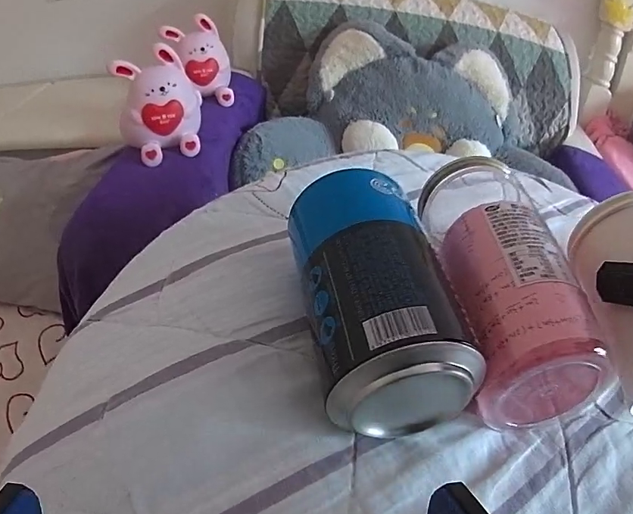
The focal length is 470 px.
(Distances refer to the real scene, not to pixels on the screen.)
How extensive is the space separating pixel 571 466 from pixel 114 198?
1.803 ft

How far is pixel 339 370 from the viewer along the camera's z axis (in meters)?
0.163

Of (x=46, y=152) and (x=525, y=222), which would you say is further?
(x=46, y=152)

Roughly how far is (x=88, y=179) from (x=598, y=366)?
822 mm

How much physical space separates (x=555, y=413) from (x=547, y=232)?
8.6 cm

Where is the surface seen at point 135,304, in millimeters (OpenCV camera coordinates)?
(-93, 23, 228)

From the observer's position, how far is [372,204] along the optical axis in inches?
8.20

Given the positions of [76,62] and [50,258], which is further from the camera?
[76,62]

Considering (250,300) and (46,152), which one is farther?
(46,152)

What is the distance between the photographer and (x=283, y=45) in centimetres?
89.4

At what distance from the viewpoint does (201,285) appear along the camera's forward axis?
9.43 inches

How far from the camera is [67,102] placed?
3.468ft

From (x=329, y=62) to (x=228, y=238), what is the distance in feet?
2.212

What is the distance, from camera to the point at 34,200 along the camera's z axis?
0.755m

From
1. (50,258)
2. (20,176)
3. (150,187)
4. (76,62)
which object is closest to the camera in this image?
(150,187)

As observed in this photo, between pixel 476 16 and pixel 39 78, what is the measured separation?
1.197m

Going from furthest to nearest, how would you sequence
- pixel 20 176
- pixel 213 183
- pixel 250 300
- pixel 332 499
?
pixel 20 176
pixel 213 183
pixel 250 300
pixel 332 499

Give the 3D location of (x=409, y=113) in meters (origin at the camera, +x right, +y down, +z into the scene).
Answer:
(0.171, -0.259, 0.803)

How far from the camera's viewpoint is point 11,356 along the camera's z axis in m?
0.666

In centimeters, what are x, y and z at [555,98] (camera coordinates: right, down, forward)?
(52.7, -36.5, 88.7)

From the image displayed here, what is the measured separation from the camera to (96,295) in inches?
20.94

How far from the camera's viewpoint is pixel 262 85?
91.1cm

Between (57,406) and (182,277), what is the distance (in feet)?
0.315
